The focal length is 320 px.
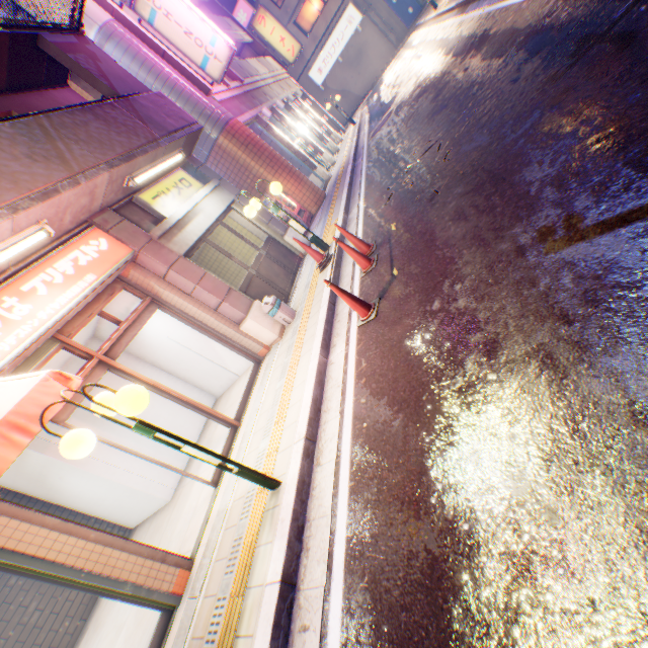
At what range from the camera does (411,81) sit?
13430 millimetres

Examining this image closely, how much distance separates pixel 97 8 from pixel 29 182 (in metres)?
10.9

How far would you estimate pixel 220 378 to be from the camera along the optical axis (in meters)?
8.63

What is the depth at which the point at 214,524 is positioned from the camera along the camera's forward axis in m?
4.50

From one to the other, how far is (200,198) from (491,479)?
8.36 m

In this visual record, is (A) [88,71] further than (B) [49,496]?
No

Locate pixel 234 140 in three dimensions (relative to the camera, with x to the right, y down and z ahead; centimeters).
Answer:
(-337, -690, 1217)

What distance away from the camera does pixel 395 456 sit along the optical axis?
9.20 feet

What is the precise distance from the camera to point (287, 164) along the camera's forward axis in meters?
13.1

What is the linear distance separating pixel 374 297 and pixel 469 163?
2394 mm

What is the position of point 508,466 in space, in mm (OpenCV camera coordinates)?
(1138, 876, 1995)

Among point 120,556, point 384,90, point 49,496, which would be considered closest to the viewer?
point 120,556

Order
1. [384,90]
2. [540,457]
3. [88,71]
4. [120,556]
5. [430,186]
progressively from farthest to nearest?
[384,90] → [88,71] → [430,186] → [120,556] → [540,457]

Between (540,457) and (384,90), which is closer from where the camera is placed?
(540,457)

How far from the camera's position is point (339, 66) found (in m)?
30.2

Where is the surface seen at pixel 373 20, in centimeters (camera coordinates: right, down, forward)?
(423, -2615, 2794)

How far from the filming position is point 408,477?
101 inches

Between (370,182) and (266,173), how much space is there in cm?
519

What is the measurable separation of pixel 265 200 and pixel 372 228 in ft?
21.3

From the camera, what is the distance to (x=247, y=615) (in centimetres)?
291

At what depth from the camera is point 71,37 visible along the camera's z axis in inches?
286

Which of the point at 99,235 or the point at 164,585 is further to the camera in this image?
the point at 99,235

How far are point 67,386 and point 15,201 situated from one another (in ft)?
8.36
